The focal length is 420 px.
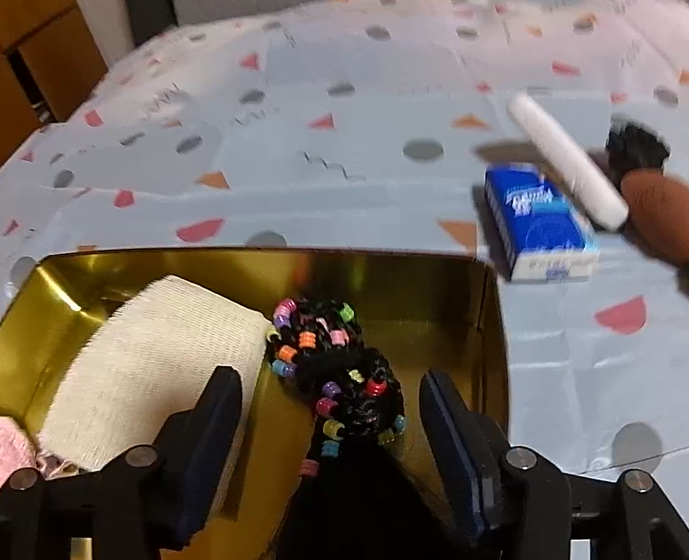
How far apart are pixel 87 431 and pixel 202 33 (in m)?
0.685

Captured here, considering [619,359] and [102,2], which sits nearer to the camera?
[619,359]

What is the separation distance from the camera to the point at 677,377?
0.164 metres

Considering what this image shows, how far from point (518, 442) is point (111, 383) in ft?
0.604

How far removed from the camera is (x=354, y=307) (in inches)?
7.96

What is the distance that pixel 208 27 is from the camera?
62.9 cm

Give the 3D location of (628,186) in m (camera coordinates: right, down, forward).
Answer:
(0.181, -0.057, 0.215)

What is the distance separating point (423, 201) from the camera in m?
0.266

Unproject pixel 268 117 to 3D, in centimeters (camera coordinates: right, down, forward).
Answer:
(-7.3, -15.7, 37.8)

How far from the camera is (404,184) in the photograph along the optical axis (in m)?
0.279

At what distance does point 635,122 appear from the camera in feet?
0.977

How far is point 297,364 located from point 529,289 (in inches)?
5.15

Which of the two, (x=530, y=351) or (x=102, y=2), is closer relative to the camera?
(x=530, y=351)

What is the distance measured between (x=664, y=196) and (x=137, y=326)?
0.299 m

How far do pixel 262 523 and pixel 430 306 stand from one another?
0.124 meters

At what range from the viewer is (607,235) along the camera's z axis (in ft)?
0.749

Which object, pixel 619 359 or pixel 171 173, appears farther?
pixel 171 173

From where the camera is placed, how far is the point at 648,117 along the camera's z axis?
0.300m

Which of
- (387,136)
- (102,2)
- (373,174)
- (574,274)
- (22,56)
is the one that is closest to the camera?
(574,274)

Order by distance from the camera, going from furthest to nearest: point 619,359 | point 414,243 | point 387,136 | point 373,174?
point 387,136
point 373,174
point 414,243
point 619,359

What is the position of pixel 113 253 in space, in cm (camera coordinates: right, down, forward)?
(-13.1, -1.4, 21.1)

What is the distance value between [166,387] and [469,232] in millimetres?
188

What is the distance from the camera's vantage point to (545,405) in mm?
173
